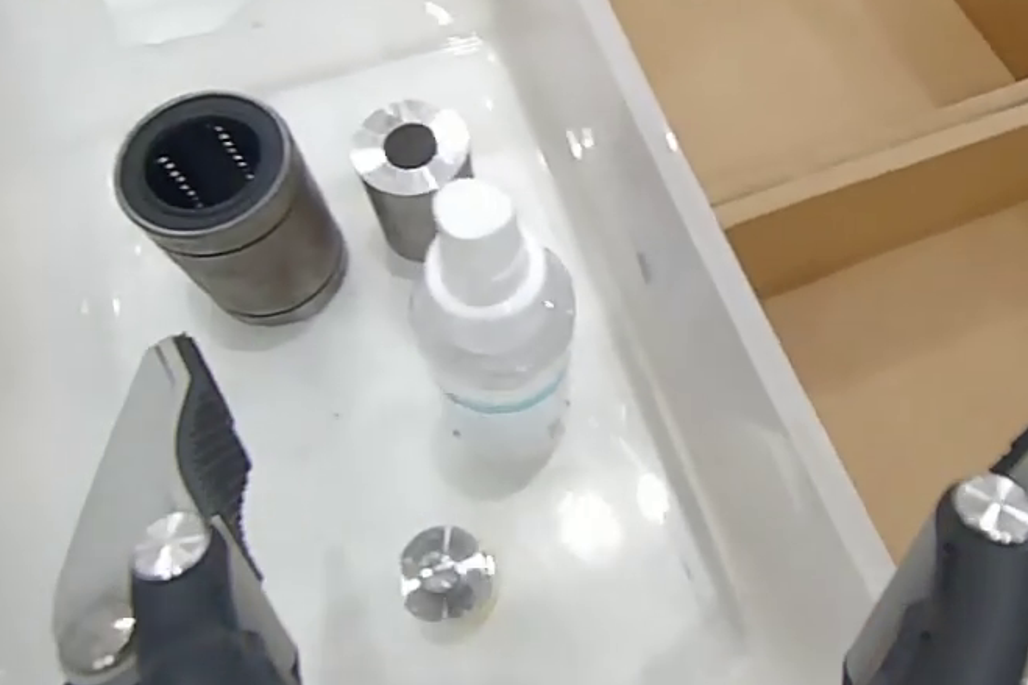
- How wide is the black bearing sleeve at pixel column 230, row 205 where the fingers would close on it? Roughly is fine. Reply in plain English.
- The estimated width of the black bearing sleeve at pixel column 230, row 205 is 5 centimeters.
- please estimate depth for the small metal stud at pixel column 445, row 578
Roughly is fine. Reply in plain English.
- Seen from the camera, the small metal stud at pixel column 445, row 578 lies at a depth of 20 centimeters.
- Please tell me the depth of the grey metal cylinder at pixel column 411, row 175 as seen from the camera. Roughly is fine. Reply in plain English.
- The distance from the camera to the grey metal cylinder at pixel column 411, row 175 is 24 centimeters.
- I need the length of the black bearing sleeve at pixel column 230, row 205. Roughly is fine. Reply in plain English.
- Measured end to end, the black bearing sleeve at pixel column 230, row 205 is approximately 8 centimeters.
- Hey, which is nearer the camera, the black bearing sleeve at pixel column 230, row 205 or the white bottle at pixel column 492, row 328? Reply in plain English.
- Comparing the black bearing sleeve at pixel column 230, row 205 and the white bottle at pixel column 492, row 328, the smaller distance from the camera belongs to the white bottle.
